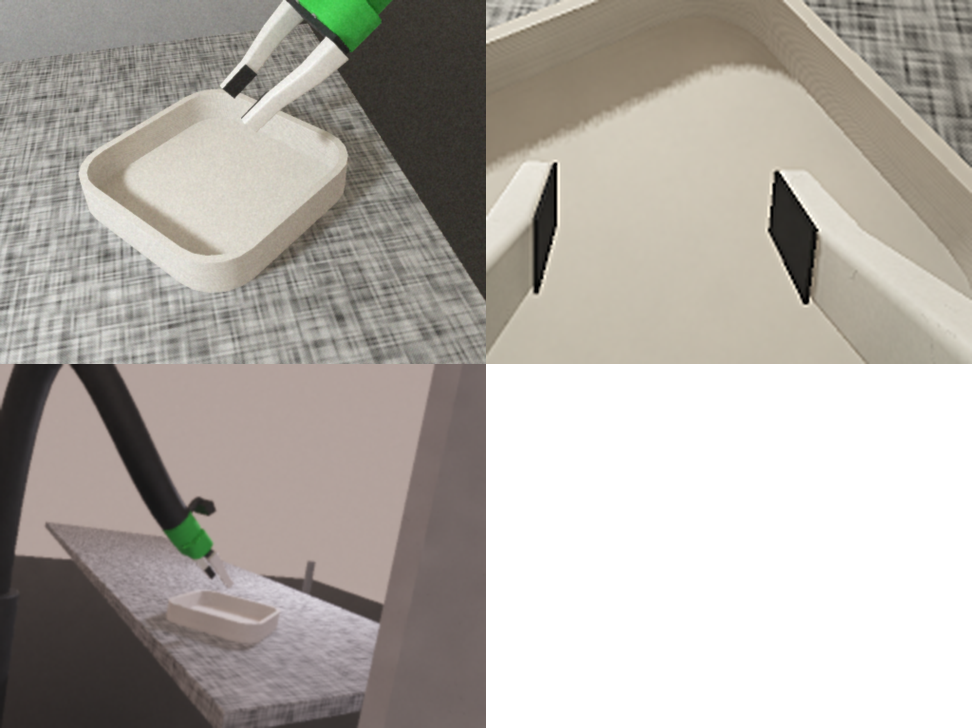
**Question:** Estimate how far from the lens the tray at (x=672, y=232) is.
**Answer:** Approx. 22.7 centimetres.

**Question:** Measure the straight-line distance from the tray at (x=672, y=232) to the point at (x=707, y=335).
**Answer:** Approx. 3.9 centimetres.

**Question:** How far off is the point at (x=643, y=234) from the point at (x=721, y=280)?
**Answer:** Approx. 3.3 centimetres.

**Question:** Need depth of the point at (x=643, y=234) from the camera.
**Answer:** Approx. 22.5 centimetres.

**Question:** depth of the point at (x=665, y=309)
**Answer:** Approx. 21.3 centimetres.

